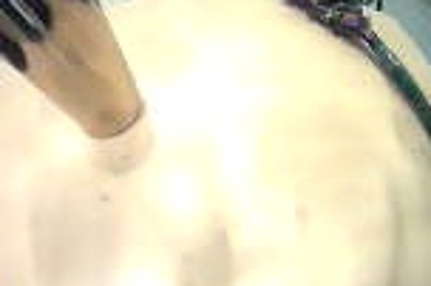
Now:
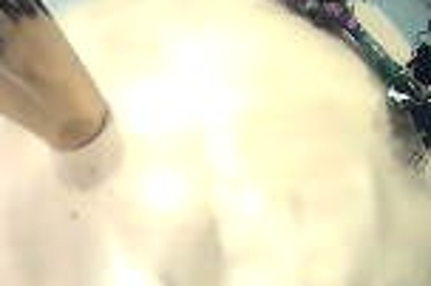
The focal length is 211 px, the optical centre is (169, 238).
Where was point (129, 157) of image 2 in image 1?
[159, 149]
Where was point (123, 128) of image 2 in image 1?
[153, 122]
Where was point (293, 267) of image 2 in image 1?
[308, 260]
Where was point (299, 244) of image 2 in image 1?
[314, 239]
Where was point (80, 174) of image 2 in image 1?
[113, 160]
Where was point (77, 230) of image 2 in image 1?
[106, 215]
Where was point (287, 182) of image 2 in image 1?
[305, 180]
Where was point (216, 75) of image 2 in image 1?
[242, 78]
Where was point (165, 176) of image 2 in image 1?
[193, 169]
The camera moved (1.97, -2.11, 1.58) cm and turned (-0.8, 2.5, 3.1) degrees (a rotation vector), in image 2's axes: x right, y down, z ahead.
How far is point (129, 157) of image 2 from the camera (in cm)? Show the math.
Match in image 1: (159, 149)
Lens distortion: too large to triangulate
Depth ≈ 26.9 cm
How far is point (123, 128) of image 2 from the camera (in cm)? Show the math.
Match in image 1: (153, 122)
Lens distortion: too large to triangulate
Depth ≈ 26.9 cm
